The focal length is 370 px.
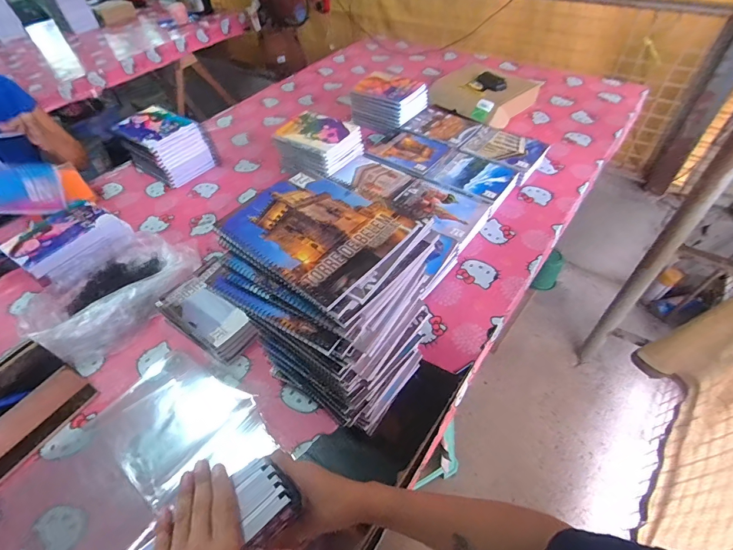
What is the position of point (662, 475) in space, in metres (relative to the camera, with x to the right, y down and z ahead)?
(0.960, 0.650, 1.216)

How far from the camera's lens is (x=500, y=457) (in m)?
1.45

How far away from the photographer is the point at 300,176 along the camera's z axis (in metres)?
0.50

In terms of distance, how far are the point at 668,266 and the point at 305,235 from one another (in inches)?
71.01

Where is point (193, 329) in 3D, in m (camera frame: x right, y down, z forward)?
(-0.328, 0.103, 0.710)

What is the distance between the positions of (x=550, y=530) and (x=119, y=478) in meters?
0.62

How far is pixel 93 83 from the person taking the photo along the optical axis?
73.52 inches

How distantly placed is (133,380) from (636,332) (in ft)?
6.71

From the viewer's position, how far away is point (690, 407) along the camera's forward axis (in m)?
1.33

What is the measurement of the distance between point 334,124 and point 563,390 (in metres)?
1.43

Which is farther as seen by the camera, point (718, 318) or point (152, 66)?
point (152, 66)

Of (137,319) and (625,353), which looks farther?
(625,353)

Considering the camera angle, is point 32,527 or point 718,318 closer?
point 32,527

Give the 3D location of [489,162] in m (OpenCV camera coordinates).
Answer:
(0.333, -0.304, 1.012)

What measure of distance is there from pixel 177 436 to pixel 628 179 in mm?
1918

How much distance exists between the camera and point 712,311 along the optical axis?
129.9cm

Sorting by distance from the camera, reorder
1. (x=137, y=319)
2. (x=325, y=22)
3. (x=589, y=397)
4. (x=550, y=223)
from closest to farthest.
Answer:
(x=137, y=319) < (x=550, y=223) < (x=589, y=397) < (x=325, y=22)

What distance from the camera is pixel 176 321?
744 millimetres

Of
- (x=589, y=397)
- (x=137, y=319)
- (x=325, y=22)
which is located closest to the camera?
(x=137, y=319)

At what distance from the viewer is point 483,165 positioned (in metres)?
1.01

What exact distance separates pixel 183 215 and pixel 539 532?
1.03m

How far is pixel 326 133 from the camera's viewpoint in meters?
1.02

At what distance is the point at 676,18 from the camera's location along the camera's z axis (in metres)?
1.22
